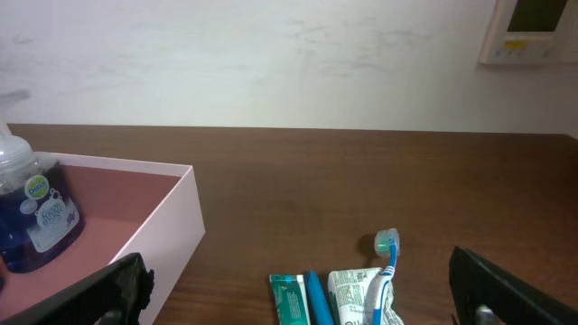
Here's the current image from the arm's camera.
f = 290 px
**The gripper must shift which way to line up with the white cap, left or right?**
left

**What's the hand-relative offset to the toothpaste tube at (287, 284)?**
0 mm right, then 149 mm down, then 131 mm forward

**Distance the end effector must still advance to draw even with the white cap?**
174 mm

